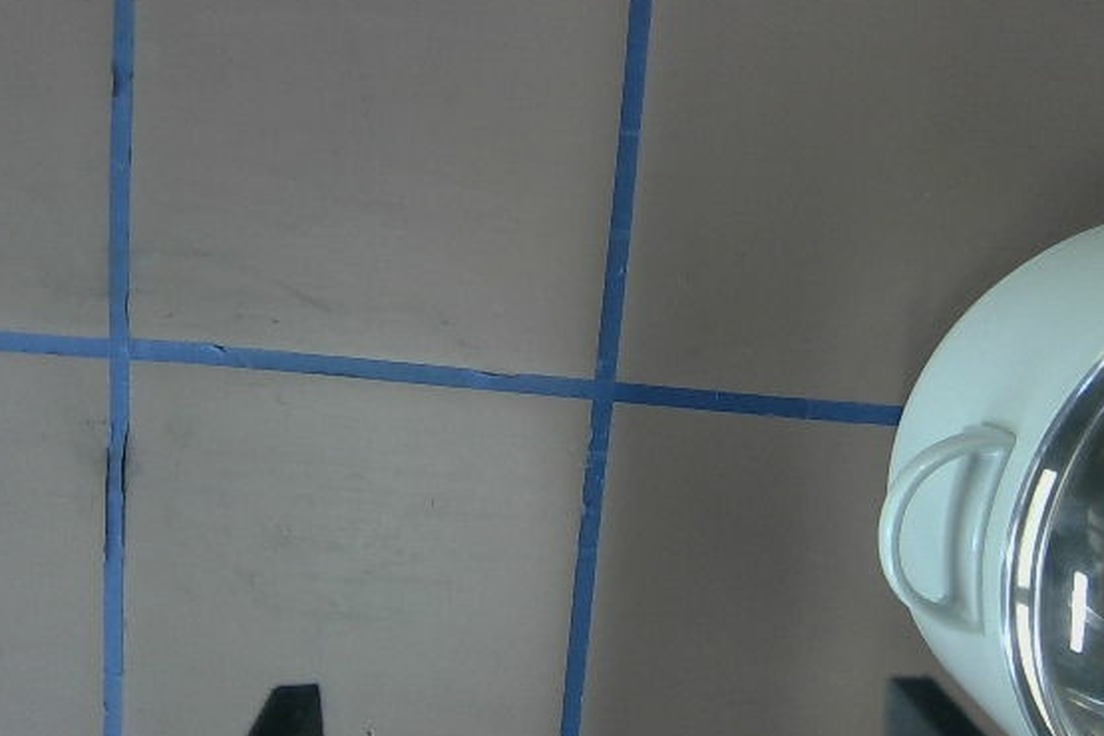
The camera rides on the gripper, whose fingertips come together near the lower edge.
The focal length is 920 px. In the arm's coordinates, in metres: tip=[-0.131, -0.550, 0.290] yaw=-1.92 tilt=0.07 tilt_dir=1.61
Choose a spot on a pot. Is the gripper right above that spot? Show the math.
Pot: pixel (1017, 528)
Spot straight below the gripper: (591, 410)
Gap right in the image: about 0.138 m
Gap up in the image: about -0.015 m
Image right, in the arm's axes = (cos(yaw), sin(yaw)) = (cos(-1.92), sin(-1.92)) = (-0.342, -0.940)
Image up, in the arm's axes = (-sin(yaw), cos(yaw)) = (0.940, -0.342)
Move = gap right * image right + gap up * image up = 0.138 * (-0.342, -0.940) + (-0.015) * (0.940, -0.342) = (-0.061, -0.125) m
Target = tip + move = (-0.131, -0.550) + (-0.061, -0.125) = (-0.192, -0.675) m
Distance to move = sqrt((-0.061)^2 + (-0.125)^2) = 0.139 m
Lined up (within 0.02 m)? 0.139 >= 0.02, so no
